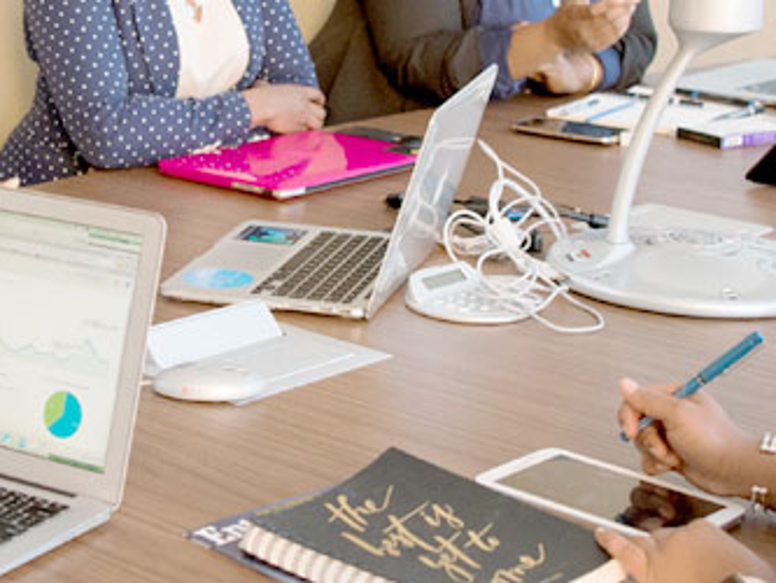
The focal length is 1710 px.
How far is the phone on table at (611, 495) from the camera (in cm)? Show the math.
Edge pixels: (508, 461), (731, 527)
Real size ≈ 18.5 cm
Size in the image = √((731 - 508)² + (527 - 461)²) = 233 px
Depth = focal length · real size / size in the image = 1710 · 18.5 / 233 = 135.8 cm
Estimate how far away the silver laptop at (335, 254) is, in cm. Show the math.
Edge pixels: (160, 293), (493, 84)
Real size ≈ 42.4 cm
Size in the image = √((493 - 160)² + (293 - 84)²) = 393 px
Depth = focal length · real size / size in the image = 1710 · 42.4 / 393 = 184.5 cm
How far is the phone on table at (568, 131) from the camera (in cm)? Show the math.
Edge pixels: (511, 126), (625, 137)
Real size ≈ 17.1 cm
Size in the image = √((625 - 511)² + (137 - 126)²) = 115 px
Depth = focal length · real size / size in the image = 1710 · 17.1 / 115 = 254.3 cm
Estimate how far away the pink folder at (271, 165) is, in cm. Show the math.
Edge pixels: (181, 180), (413, 147)
Real size ≈ 31.2 cm
Size in the image = √((413 - 181)² + (180 - 147)²) = 234 px
Depth = focal length · real size / size in the image = 1710 · 31.2 / 234 = 228.0 cm
